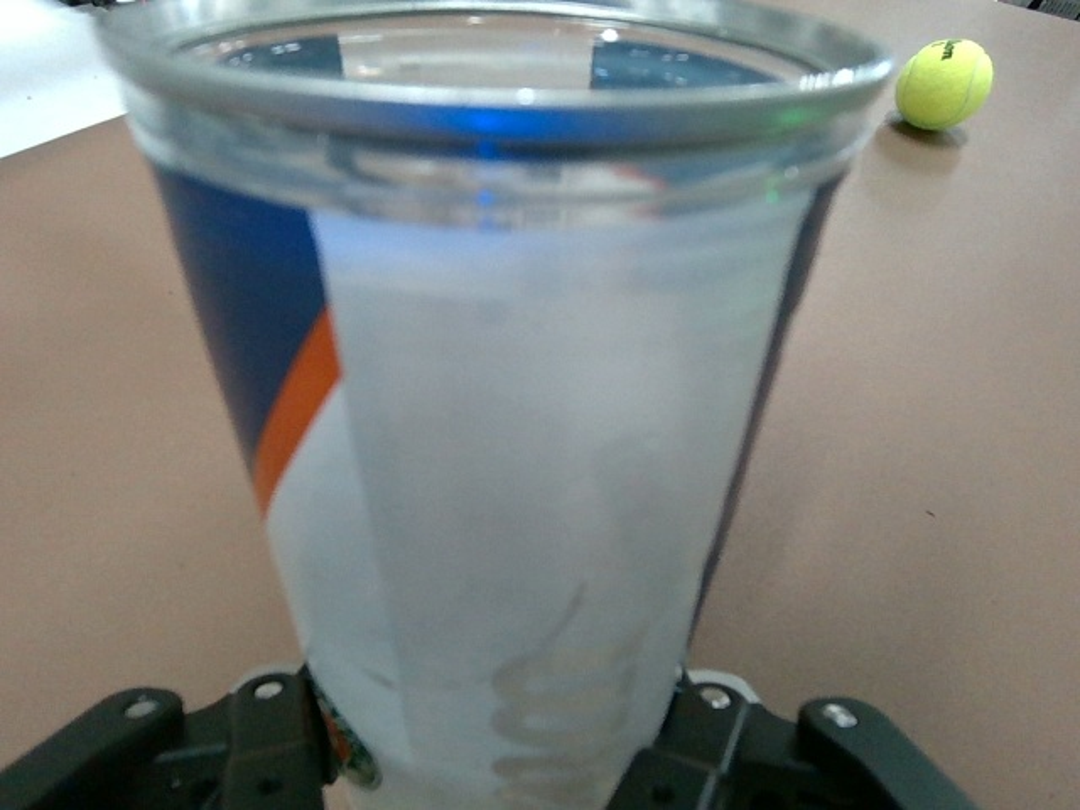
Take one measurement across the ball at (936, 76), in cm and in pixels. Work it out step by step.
True span ≈ 6.6 cm
Opposite edges: (915, 55), (973, 113)
Span in pixels = √((973 − 915)² + (113 − 55)²) = 82 px
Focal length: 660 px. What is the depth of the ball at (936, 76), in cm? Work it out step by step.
Depth = focal length × true span / span in pixels = 660 × 6.6 / 82 = 53.1 cm
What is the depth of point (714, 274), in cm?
8.0
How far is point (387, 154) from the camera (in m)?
0.06
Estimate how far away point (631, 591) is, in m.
0.10
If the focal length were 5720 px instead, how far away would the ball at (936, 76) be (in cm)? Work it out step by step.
Depth = focal length × true span / span in pixels = 5720 × 6.6 / 82 = 460.4 cm
